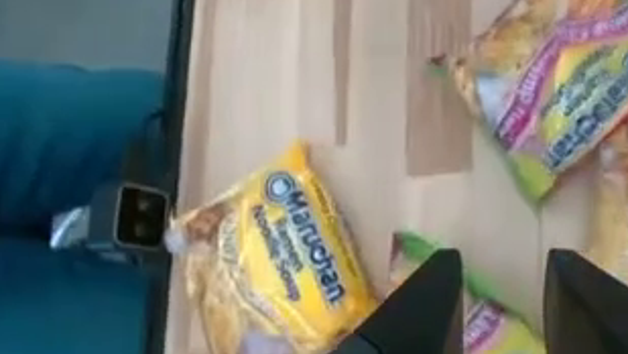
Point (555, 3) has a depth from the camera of 0.37 m.
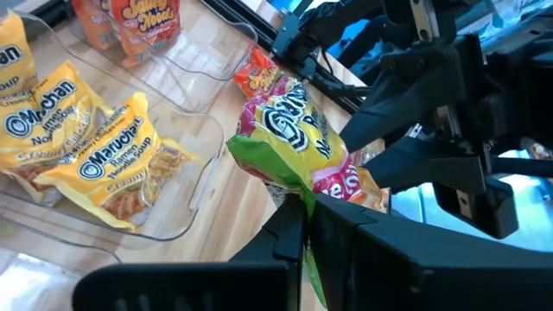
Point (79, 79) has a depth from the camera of 0.32 m.
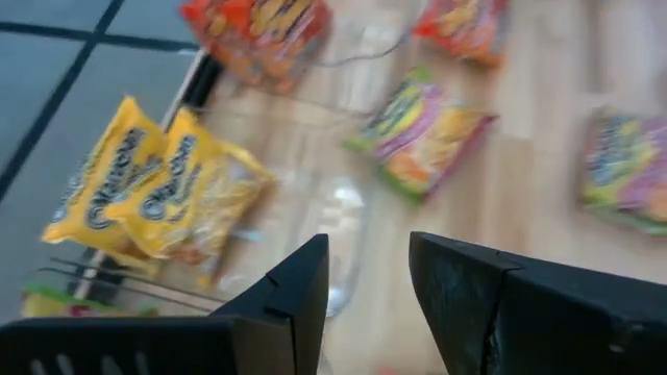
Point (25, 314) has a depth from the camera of 0.24 m.
